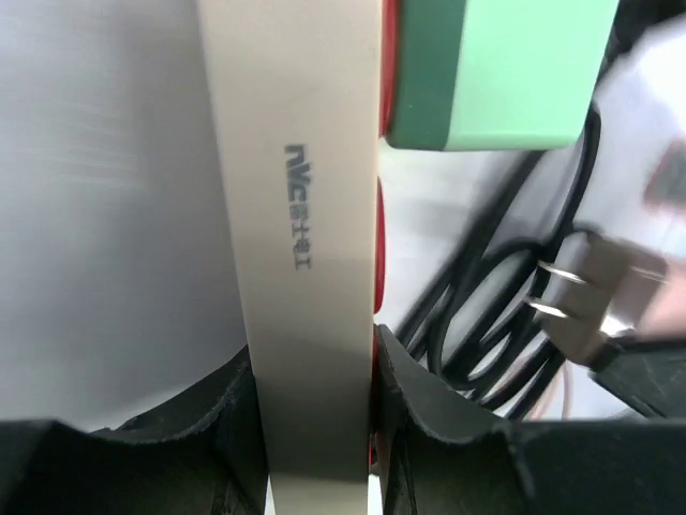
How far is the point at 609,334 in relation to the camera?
0.126 meters

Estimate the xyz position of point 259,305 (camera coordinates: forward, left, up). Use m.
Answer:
(0.086, 0.019, -0.009)

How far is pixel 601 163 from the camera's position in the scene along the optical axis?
9.25 inches

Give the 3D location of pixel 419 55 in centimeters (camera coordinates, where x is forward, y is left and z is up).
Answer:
(8.3, -1.4, 4.1)

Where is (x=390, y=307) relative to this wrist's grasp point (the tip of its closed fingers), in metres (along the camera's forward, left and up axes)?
(0.034, -0.026, 0.004)

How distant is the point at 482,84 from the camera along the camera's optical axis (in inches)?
3.39

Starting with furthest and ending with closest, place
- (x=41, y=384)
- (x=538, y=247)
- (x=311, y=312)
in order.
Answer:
(x=538, y=247) → (x=41, y=384) → (x=311, y=312)

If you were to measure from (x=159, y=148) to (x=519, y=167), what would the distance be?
150 millimetres

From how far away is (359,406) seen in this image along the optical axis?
100 mm

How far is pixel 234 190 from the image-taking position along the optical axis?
0.075 m

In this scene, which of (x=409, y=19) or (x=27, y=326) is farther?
(x=27, y=326)

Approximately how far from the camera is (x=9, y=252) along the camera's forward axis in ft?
0.315

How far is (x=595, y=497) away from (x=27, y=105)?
11.5cm

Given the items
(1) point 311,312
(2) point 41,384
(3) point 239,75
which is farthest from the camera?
(2) point 41,384

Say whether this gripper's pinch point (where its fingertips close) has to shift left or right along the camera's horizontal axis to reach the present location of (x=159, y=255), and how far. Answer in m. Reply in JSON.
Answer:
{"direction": "left", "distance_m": 0.045}

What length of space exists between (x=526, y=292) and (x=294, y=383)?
178 millimetres

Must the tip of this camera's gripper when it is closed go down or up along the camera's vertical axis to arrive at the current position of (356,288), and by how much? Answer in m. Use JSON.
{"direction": "up", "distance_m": 0.019}

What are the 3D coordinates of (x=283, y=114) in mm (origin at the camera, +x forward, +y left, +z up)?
(70, 11, 25)

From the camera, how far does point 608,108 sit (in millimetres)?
215

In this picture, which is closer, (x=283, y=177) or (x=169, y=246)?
(x=283, y=177)

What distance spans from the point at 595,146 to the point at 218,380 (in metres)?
0.210

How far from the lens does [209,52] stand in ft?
0.215

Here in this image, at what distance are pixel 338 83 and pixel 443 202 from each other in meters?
0.112

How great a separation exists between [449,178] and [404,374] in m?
0.097

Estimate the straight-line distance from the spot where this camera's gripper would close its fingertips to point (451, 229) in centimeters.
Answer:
7.4

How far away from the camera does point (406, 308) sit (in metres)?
0.188

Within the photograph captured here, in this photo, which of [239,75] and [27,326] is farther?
[27,326]
